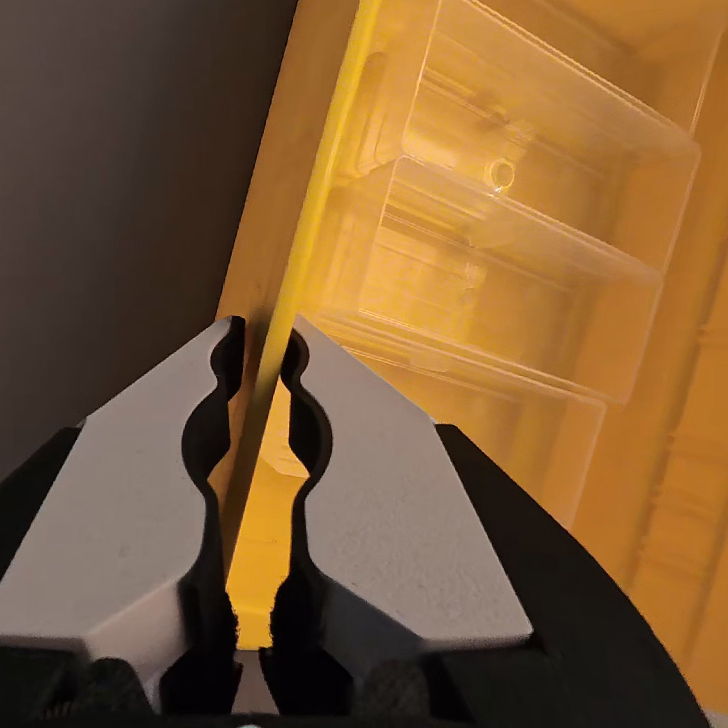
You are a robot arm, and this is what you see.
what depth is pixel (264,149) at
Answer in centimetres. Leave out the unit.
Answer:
18.7
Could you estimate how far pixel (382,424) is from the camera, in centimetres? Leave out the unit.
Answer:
9.8
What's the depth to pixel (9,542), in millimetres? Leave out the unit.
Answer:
68
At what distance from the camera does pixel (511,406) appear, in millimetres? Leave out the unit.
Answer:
275
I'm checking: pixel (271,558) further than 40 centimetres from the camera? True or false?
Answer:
False
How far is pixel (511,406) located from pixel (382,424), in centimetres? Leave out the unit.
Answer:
18.8
